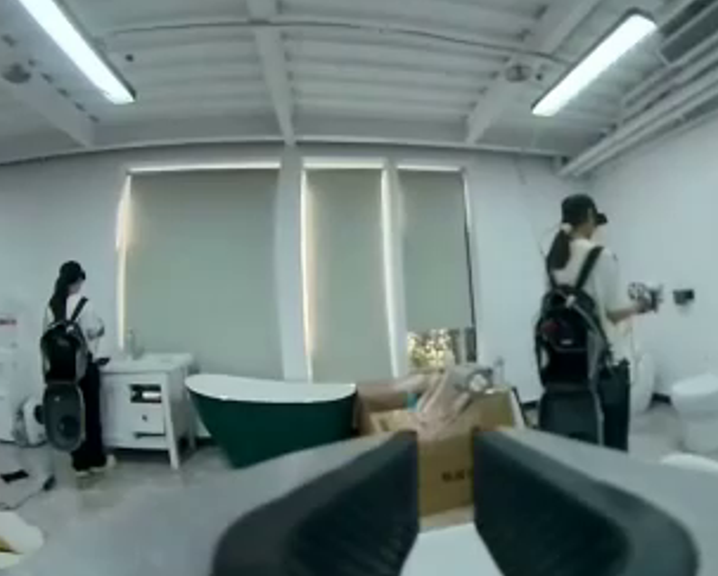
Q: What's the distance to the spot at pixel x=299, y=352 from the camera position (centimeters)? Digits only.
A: 320
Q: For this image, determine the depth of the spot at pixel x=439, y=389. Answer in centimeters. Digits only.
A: 221
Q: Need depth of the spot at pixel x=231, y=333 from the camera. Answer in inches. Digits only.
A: 127
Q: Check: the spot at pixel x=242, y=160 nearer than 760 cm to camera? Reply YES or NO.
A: YES.
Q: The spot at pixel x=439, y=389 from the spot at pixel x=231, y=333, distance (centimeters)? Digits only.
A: 194
